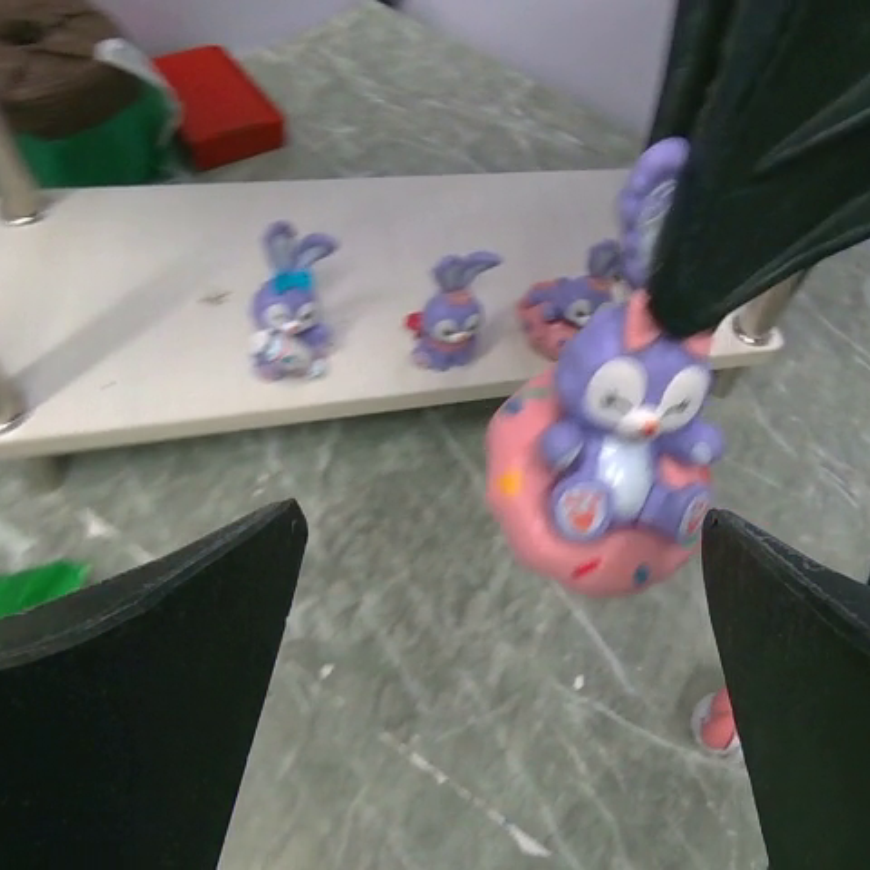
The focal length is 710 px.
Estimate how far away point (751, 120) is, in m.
0.120
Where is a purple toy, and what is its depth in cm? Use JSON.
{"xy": [294, 336], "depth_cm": 39.5}
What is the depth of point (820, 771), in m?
0.090
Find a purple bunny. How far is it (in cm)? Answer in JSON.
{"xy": [446, 327], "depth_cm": 40.0}
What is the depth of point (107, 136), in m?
0.500
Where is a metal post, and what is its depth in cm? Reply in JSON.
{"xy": [19, 194], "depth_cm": 43.2}
